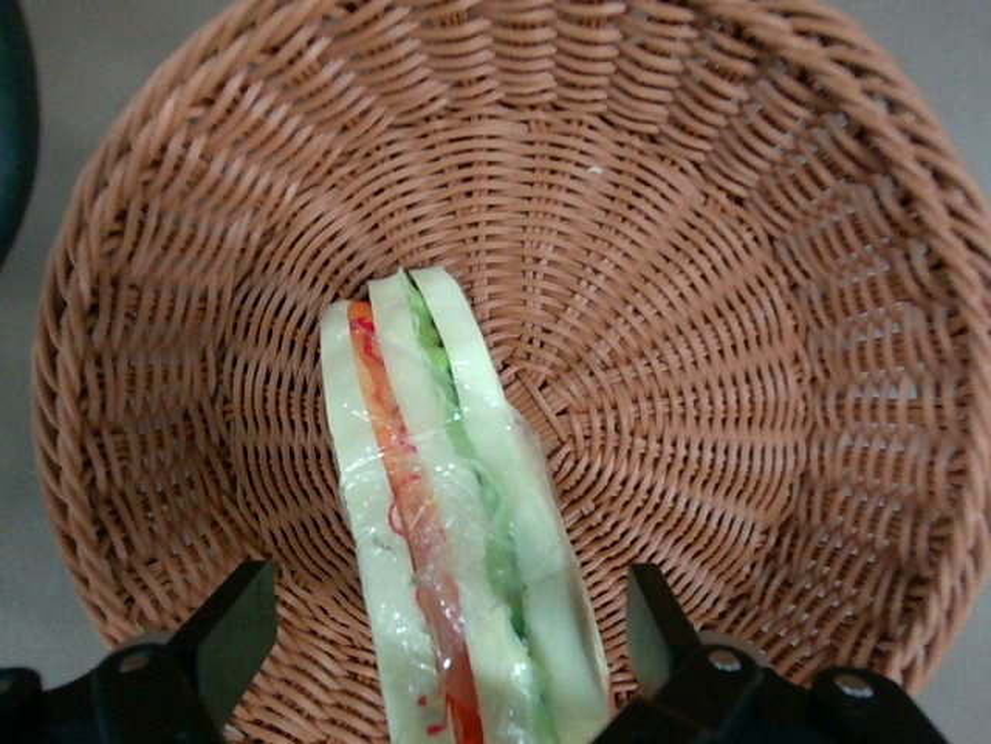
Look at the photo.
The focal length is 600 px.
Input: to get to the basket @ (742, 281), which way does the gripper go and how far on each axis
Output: About 3.8 in right, 3.1 in up and 2.3 in forward.
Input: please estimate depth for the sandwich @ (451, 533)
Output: Close to 5.7 in.
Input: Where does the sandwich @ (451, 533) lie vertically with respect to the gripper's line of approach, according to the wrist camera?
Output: Looks like 0.7 in up.
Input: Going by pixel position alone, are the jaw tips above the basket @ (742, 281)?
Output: No.
